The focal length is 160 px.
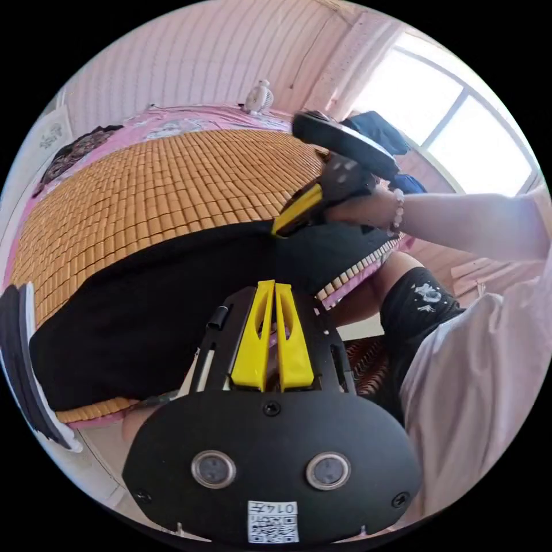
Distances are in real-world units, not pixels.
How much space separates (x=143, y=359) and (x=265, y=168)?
543 millimetres

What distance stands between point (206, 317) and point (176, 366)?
0.259 feet

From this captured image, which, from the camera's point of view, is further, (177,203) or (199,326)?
(177,203)

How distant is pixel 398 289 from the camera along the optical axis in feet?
1.104

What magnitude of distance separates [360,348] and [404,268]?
0.255 m

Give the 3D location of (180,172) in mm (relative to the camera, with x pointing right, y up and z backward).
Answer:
(-252, 282, -317)

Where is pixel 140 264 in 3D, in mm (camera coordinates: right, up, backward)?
(-208, 27, -191)

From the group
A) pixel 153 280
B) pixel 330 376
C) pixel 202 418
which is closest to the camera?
pixel 202 418

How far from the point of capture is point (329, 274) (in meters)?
0.299

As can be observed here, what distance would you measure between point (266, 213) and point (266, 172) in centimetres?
20.2

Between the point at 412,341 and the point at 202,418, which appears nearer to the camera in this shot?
the point at 202,418

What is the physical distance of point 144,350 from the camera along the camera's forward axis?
15.4cm

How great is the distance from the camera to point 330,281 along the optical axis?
295mm

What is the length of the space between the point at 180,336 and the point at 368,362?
38.5cm

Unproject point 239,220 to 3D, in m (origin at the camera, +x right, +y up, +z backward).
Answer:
(-0.075, 0.119, -0.296)

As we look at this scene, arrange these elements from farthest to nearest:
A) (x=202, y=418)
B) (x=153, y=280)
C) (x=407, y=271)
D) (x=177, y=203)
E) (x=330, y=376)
(x=407, y=271) > (x=177, y=203) > (x=153, y=280) > (x=330, y=376) > (x=202, y=418)

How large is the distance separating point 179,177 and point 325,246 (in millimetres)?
391

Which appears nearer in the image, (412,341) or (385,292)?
(412,341)

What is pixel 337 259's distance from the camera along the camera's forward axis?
32.1 centimetres

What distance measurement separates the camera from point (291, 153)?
0.531m

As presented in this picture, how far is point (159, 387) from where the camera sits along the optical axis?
0.150 m

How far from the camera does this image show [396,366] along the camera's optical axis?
233 millimetres

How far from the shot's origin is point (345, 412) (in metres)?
0.043
